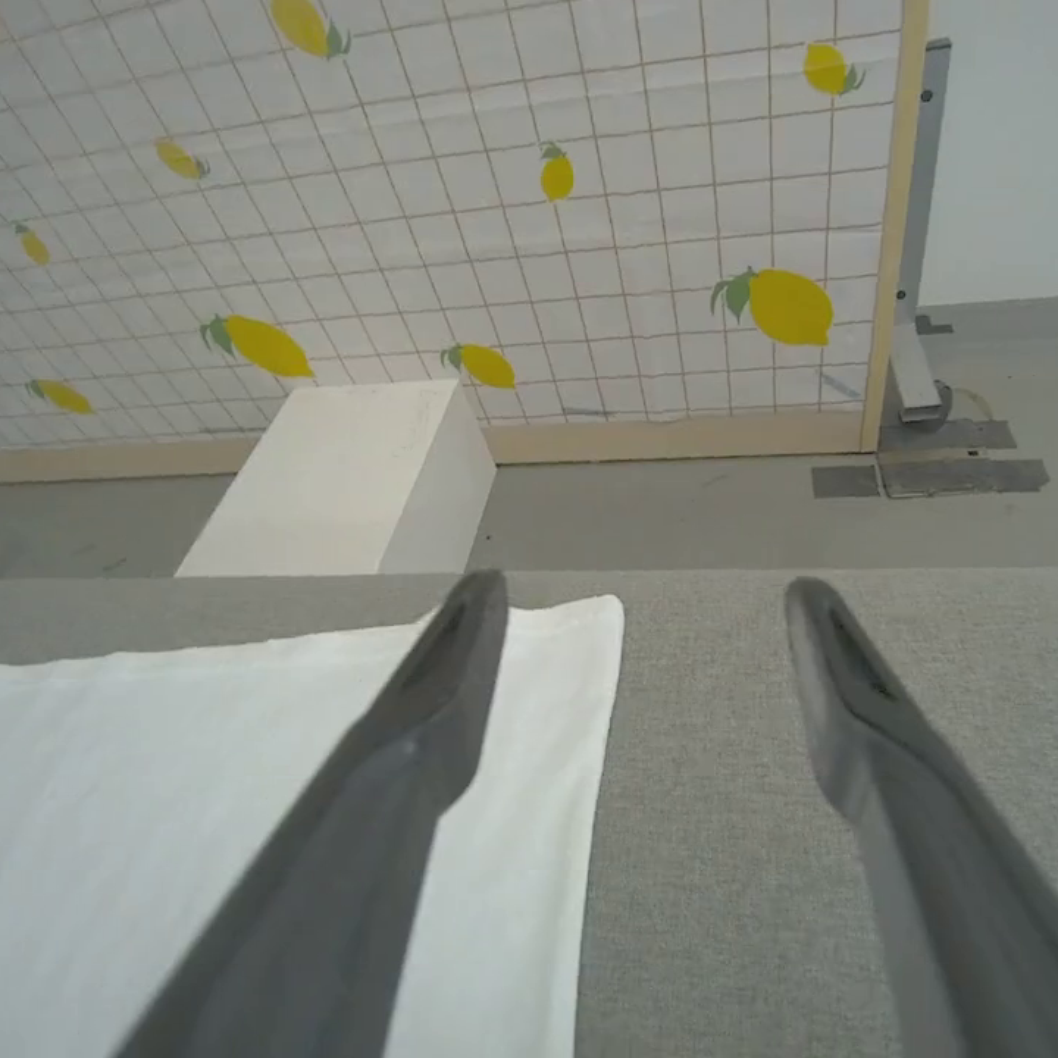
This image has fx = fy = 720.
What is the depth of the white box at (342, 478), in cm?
79.5
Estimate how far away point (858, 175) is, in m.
0.609
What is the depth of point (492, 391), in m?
0.843
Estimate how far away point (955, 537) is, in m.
0.732
